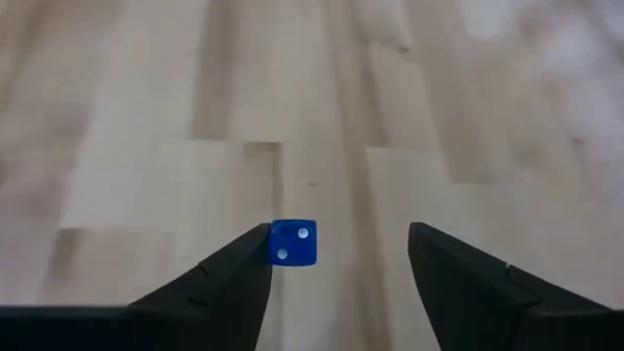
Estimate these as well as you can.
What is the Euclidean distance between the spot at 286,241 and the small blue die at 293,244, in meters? ~0.002 m
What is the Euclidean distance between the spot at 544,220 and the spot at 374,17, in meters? ~0.157 m
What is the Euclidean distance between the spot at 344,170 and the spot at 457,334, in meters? ~0.096 m
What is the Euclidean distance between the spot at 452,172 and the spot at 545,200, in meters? ~0.052 m
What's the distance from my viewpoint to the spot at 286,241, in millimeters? ~97 mm
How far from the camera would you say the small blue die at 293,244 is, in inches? ~3.8 in
